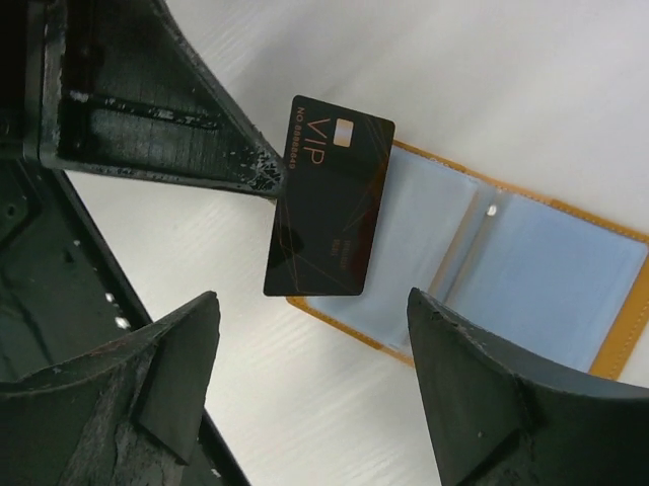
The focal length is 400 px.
Which side of the gripper jaws is the card holder near 549,275 on in the image, right or left? Right.
For the thin credit card, the stationary target, which direction must the card holder near 549,275 be moved horizontally in the image? Left.
The card holder near 549,275 won't move. To reach it, does the thin credit card go up or down in the image? Down.
Does a 2.6cm forward stroke of the gripper leave the fingertips short of the thin credit card? Return a boolean. True
